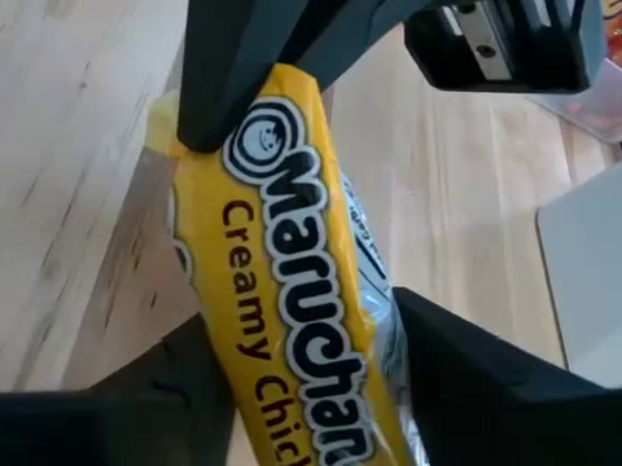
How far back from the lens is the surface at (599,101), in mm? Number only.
361

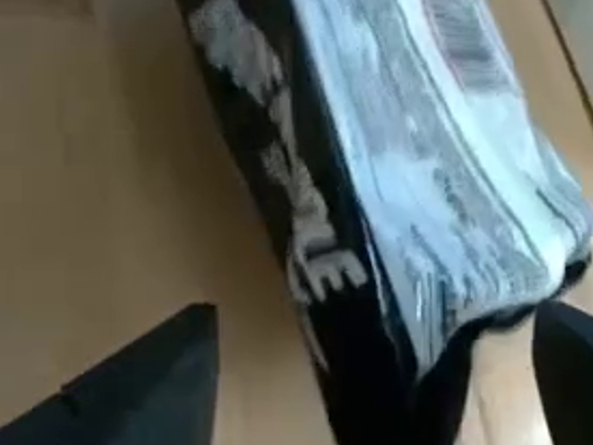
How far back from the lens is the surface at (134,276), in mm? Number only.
142

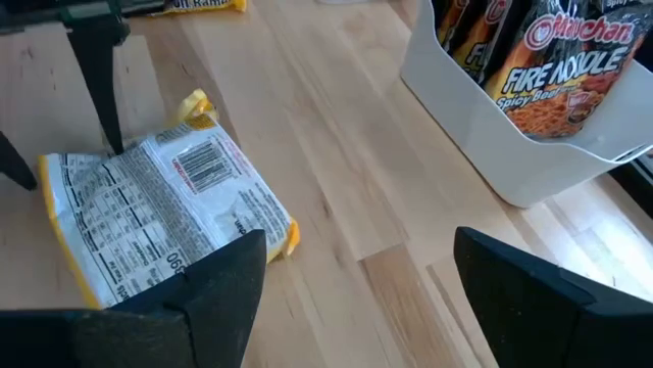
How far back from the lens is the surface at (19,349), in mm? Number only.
37

